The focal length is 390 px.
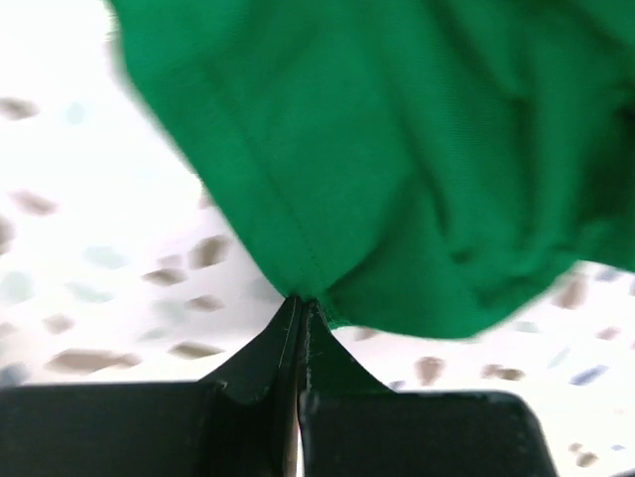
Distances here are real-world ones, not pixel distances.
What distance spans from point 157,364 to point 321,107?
12.0cm

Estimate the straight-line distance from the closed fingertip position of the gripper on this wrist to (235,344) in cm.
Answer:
3.4

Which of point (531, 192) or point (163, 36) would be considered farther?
point (531, 192)

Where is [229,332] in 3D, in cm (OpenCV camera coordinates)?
(-3.8, 3.6, 15.4)

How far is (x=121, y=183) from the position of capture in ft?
0.390

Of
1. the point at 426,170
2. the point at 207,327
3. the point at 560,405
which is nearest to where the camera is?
the point at 426,170

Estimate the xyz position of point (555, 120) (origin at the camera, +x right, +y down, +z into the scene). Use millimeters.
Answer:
(73, -38, 121)

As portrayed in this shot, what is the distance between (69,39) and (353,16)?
0.074 meters

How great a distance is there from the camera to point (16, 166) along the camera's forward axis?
4.40 inches

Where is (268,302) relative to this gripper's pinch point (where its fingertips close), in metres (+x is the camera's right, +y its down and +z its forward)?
(-0.013, -0.001, 0.001)

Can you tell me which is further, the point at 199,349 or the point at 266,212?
the point at 199,349

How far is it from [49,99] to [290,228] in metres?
0.078

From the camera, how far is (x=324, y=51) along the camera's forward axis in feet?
0.354

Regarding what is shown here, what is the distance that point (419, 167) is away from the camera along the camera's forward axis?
5.01 inches

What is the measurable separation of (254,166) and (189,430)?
0.100 metres

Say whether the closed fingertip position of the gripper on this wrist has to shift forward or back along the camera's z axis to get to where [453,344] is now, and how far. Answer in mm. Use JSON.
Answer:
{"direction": "forward", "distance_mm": 28}

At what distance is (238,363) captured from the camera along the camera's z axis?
0.086 meters

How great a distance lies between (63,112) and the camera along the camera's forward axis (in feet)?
0.350

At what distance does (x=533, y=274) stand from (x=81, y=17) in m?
0.170

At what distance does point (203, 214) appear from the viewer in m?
0.128

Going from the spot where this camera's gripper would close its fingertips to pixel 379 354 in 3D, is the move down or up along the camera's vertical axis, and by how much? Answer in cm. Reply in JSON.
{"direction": "down", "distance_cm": 2.6}

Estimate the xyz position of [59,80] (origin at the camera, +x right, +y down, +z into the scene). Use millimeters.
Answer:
(-71, -43, 103)

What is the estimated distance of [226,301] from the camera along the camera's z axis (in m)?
0.146

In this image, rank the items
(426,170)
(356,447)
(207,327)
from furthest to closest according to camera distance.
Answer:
(207,327) → (426,170) → (356,447)

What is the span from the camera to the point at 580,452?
0.243 meters

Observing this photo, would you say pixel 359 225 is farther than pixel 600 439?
No
